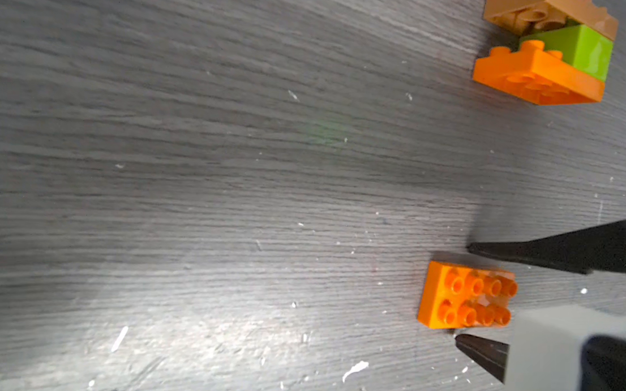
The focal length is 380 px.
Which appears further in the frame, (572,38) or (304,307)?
(572,38)

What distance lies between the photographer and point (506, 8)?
0.192 meters

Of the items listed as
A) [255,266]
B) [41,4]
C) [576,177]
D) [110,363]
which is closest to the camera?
[41,4]

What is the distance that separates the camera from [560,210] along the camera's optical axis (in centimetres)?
26.5

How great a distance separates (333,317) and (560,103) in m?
0.167

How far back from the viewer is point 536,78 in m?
0.191

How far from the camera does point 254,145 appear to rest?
0.145 metres

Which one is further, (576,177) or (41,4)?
(576,177)

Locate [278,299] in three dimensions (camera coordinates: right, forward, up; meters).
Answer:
(-0.015, 0.159, -0.042)

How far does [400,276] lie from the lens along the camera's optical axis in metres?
0.195

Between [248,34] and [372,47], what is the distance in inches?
2.25

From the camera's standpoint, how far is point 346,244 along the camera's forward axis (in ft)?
0.572

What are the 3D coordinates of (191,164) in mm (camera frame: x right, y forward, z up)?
(-44, 134, 10)

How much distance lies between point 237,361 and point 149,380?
34mm

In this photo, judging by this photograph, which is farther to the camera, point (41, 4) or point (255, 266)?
point (255, 266)

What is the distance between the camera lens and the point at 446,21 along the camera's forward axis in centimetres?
18.9

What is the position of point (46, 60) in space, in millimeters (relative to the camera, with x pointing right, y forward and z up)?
(-79, 108, 37)

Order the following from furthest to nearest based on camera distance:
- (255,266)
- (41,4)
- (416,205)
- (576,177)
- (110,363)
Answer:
(576,177)
(416,205)
(255,266)
(110,363)
(41,4)

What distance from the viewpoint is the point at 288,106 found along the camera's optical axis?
151 mm

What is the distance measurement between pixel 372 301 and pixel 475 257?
0.248ft

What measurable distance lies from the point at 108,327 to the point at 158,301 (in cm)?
1.8

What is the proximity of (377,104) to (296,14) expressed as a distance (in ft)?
0.168

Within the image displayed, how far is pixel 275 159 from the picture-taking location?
151 mm
